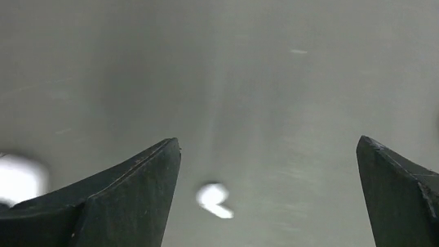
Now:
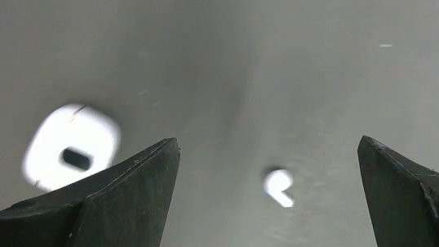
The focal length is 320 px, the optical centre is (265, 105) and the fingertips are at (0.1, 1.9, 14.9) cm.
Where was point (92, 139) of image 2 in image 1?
[11, 185]
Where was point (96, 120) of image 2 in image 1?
[18, 166]
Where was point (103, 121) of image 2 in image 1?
[25, 166]
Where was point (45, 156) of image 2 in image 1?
out of view
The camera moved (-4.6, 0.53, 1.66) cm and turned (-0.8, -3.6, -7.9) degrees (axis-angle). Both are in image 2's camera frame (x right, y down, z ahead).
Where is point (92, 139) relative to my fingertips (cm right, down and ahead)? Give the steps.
Match in image 1: (11, 185)
Lens distortion: small
Without the rotation = (11, 185) rotated by (0.8, 3.6, 7.9) degrees = (35, 144)
Parallax in x = 35 - 92 = -57 px
Pixels from centre = 35 - 265 = -230 px
Depth = (focal length * move right - pixels from centre * move ahead) / parallax = (320 * (-4.6) - (-230) * 1.66) / (-57) = (-1472 - (-381.8)) / (-57) = -1090.2 / (-57) = 19.1 cm
Right of the camera = (x - centre x) * depth / focal length = (92 - 265) * 19.1 / 320 = -10.3 cm
Down from the camera = (y - centre y) * depth / focal length = (139 - 105) * 19.1 / 320 = 2.0 cm
Offset = (right, down, depth) - fingertips = (-10.3, 2.0, 19.1) - (0.1, 1.9, 14.9) = (-10.4, 0.1, 4.2) cm
Between the fingers? no
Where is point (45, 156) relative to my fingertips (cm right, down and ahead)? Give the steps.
Match in image 1: out of view, so can't triangulate
Depth by eye ~ 18.8 cm
Right of the camera ~ -13.1 cm
Down from the camera ~ 3.1 cm
Offset = (right, down, depth) - fingertips = (-13.1, 3.1, 18.8) - (0.1, 1.9, 14.9) = (-13.2, 1.2, 3.9) cm
Between the fingers? no
